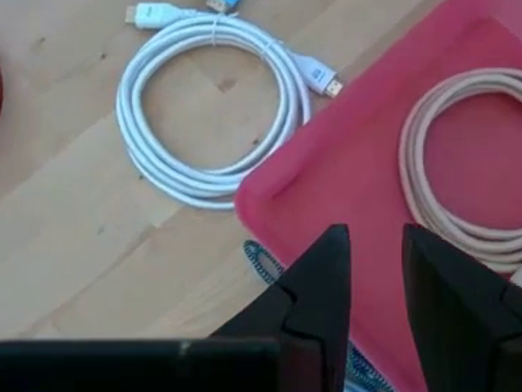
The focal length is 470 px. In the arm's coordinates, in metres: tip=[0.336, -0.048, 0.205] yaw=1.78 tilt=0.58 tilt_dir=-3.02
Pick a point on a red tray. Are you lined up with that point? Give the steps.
Red tray: pixel (519, 16)
Spot straight below the gripper: (330, 257)
Gap right in the image ≈ 0.141 m
Gap up in the image ≈ 0.174 m
Image right, in the arm's axes = (cos(yaw), sin(yaw)) = (cos(1.78), sin(1.78)) = (-0.208, 0.978)
Image up, in the arm's axes = (-sin(yaw), cos(yaw)) = (-0.978, -0.208)
Move = gap right × image right + gap up × image up = 0.141 × (-0.208, 0.978) + 0.174 × (-0.978, -0.208) = (-0.199, 0.102) m
Goal = tip + move = (0.336, -0.048) + (-0.199, 0.102) = (0.137, 0.054) m
Length of the move = √((-0.199)² + 0.102²) = 0.224 m
Lined up (within 0.02 m)? 0.224 ≥ 0.02, so no
